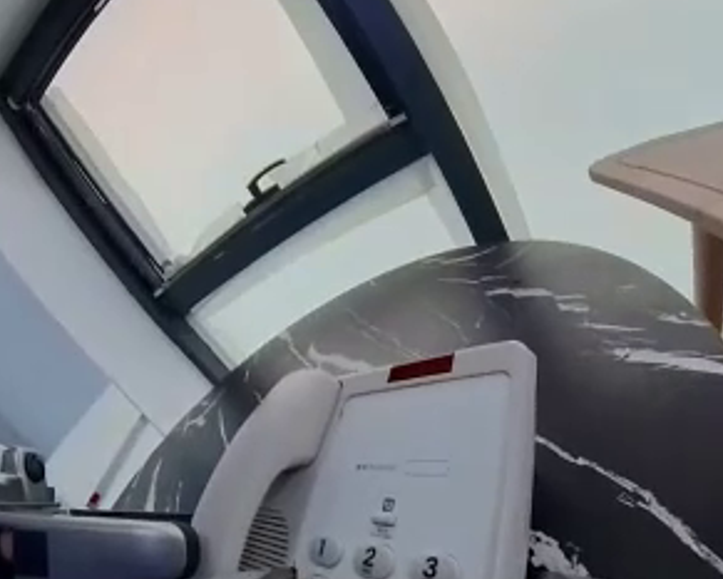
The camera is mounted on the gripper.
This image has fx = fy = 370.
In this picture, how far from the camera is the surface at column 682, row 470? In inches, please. Roughly 4.6 inches from the viewpoint.
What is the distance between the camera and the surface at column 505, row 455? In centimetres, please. Maybe 11.9 centimetres.
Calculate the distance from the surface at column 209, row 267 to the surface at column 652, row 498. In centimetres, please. Close to 107.5 centimetres.
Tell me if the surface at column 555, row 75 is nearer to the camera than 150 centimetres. yes
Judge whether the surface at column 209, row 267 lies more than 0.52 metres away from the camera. yes
